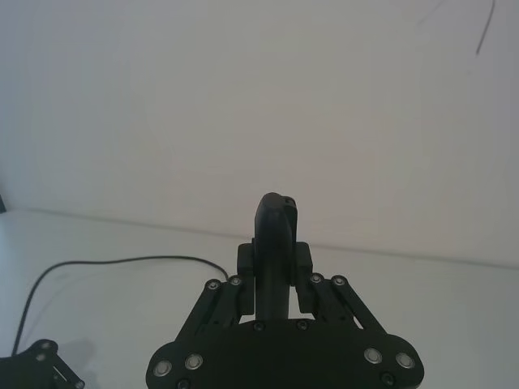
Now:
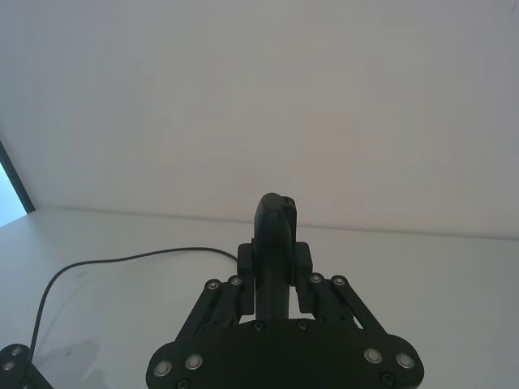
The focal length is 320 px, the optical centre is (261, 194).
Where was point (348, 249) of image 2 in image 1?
[328, 267]
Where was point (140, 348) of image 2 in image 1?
[132, 346]
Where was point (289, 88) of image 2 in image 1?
[286, 118]
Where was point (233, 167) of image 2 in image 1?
[226, 183]
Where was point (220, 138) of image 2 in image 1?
[216, 156]
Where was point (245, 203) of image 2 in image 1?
[233, 218]
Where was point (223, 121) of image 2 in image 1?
[222, 140]
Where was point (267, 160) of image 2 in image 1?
[259, 179]
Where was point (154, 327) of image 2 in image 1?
[145, 328]
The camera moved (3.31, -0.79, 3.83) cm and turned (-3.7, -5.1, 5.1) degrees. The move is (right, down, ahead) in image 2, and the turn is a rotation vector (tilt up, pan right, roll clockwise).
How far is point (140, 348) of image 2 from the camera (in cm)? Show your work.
In image 1: (132, 346)
Lens distortion: small
Without the rotation = (132, 346) rotated by (3.7, 5.1, -5.1) degrees = (179, 326)
Shift in x = 179 − 140 = 39 px
Pixels from centre = 179 − 261 = -82 px
Depth = (focal length × move right − pixels from centre × move ahead) ÷ shift = (320 × 3.31 − (-82) × 3.83) ÷ 39 = (1059.2 − (-314.06)) ÷ 39 = 1373.26 ÷ 39 = 35.2 cm
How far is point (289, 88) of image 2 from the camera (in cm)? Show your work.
In image 1: (286, 118)
Lens distortion: small
Without the rotation = (286, 118) rotated by (3.7, 5.1, -5.1) degrees = (308, 92)
Shift in x = 308 − 289 = 19 px
Pixels from centre = 308 − 261 = 47 px
Depth = (focal length × move right − pixels from centre × move ahead) ÷ shift = (320 × 3.31 − 47 × 3.83) ÷ 19 = (1059.2 − 180.01) ÷ 19 = 879.19 ÷ 19 = 46.3 cm
